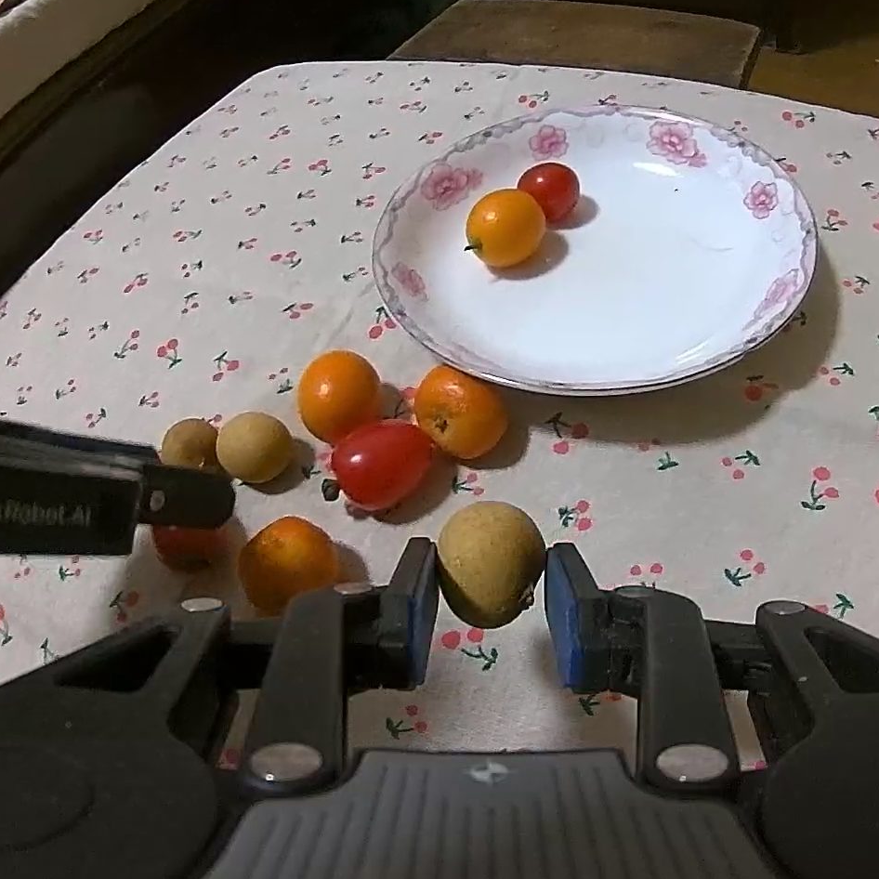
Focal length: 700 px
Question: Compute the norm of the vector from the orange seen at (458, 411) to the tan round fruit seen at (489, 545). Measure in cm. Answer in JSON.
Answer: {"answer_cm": 10.5}

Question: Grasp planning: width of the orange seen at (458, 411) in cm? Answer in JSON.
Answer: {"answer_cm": 3.5}

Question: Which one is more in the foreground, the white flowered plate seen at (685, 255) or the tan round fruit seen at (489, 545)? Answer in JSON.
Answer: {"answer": "tan round fruit"}

